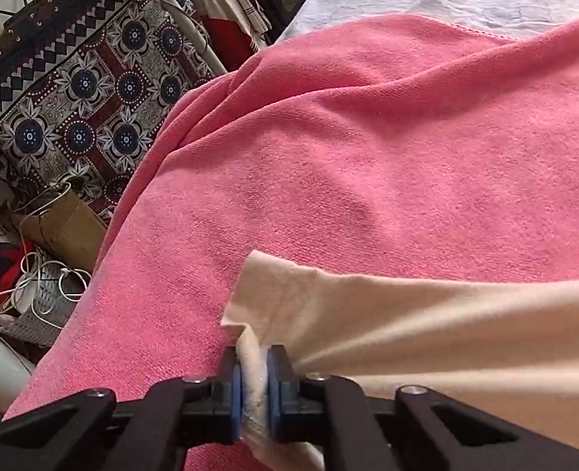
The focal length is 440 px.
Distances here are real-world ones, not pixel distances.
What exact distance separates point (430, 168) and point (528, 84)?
82mm

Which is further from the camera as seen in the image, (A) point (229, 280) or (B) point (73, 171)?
(B) point (73, 171)

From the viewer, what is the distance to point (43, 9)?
874 mm

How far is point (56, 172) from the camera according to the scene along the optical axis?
97.6 cm

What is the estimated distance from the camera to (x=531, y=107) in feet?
0.628

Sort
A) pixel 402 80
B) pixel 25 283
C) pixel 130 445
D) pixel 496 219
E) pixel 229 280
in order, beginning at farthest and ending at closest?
1. pixel 25 283
2. pixel 402 80
3. pixel 229 280
4. pixel 496 219
5. pixel 130 445

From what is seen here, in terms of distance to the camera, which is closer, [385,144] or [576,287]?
[576,287]

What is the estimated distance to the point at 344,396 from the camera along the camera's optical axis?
95mm

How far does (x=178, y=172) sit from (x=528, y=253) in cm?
19.3

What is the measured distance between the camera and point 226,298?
0.597 feet

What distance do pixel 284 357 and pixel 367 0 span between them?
332mm

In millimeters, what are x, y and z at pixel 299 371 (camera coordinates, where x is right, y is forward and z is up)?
(4, 151, -47)

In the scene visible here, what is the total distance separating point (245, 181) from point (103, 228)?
89.9 cm

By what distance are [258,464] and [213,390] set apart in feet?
0.138

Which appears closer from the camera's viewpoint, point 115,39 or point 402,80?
point 402,80

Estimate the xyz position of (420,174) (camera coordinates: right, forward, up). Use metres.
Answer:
(0.059, 0.192, 0.027)

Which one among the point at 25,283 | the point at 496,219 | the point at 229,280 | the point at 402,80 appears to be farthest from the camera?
the point at 25,283

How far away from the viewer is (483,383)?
120mm

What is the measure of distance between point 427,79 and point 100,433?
0.212 metres

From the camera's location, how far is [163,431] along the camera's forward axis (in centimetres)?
7.5

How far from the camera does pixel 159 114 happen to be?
1.203 meters

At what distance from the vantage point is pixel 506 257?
150 mm

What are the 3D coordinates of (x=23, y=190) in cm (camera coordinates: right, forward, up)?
(-65.4, 95.8, 11.8)
